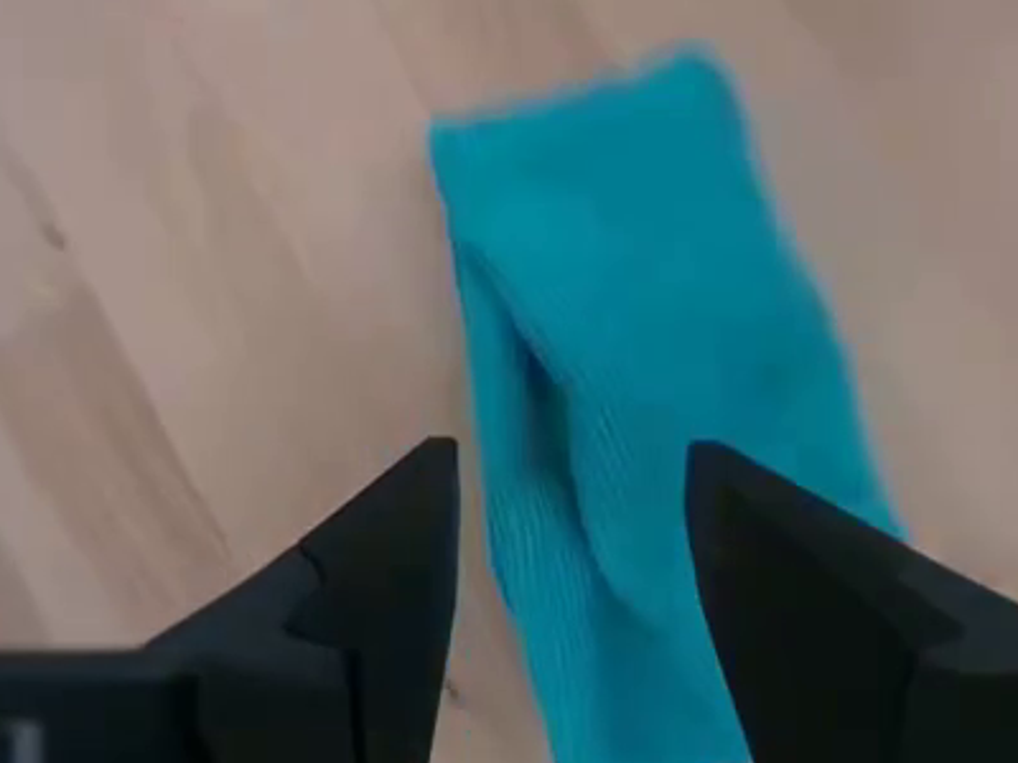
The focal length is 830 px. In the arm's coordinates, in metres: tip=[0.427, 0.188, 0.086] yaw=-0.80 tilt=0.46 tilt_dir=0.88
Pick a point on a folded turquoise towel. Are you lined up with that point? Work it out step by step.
Folded turquoise towel: at (652, 387)
Where the gripper would land: (582, 456)
Error right in the image ≈ 0.015 m
Error up in the image ≈ 0.014 m
Image right, in the arm's axes = (cos(yaw), sin(yaw)) = (cos(-0.80), sin(-0.80)) = (0.697, -0.717)
Image up, in the arm's axes = (-sin(yaw), cos(yaw)) = (0.717, 0.697)
Move = error right × image right + error up × image up = 0.015 × (0.697, -0.717) + 0.014 × (0.717, 0.697) = (0.020, -0.001) m
Target = tip + move = (0.427, 0.188) + (0.020, -0.001) = (0.447, 0.187) m
Length of the move = √(0.020² + (-0.001)²) = 0.02002 m
Lined up (within 0.02 m)? 0.02002 ≥ 0.02, so no
